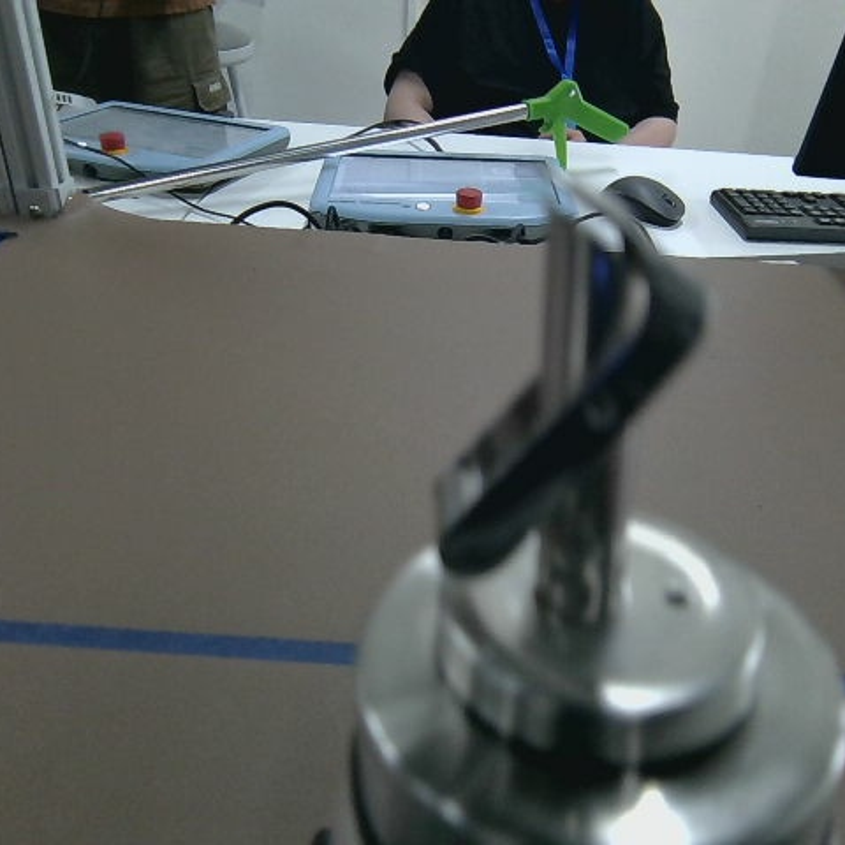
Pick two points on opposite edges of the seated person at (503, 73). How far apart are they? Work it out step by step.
Physical size ≈ 55.3 cm
Opposite edges: (386, 73), (669, 73)
Size in pixels = 669 − 386 = 283 px
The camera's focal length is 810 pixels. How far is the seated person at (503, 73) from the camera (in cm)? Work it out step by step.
Depth = focal length × physical size / size in pixels = 810 × 55.3 / 283 = 158.3 cm
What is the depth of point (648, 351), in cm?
14.7
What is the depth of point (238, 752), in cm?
26.2
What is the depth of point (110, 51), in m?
1.45
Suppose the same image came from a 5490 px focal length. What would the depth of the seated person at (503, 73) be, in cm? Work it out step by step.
Depth = focal length × physical size / size in pixels = 5490 × 55.3 / 283 = 1072.8 cm
